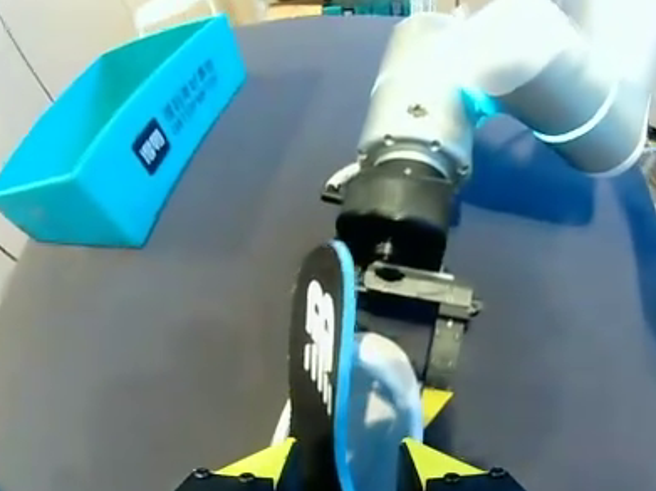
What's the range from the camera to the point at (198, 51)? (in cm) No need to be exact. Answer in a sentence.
The point at (198, 51) sits 44 cm from the camera.
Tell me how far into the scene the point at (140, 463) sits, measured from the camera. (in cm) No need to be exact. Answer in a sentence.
From where the picture was taken, the point at (140, 463) is about 26 cm away.
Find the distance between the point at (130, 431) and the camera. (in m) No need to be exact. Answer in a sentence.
From the lens, the point at (130, 431) is about 0.27 m away.
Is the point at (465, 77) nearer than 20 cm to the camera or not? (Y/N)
N
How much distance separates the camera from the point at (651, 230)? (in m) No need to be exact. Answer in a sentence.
The point at (651, 230) has a depth from the camera of 0.31 m.
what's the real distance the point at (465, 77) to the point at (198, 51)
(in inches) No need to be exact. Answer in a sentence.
Taking depth into account, the point at (465, 77) and the point at (198, 51) are 15 in apart.
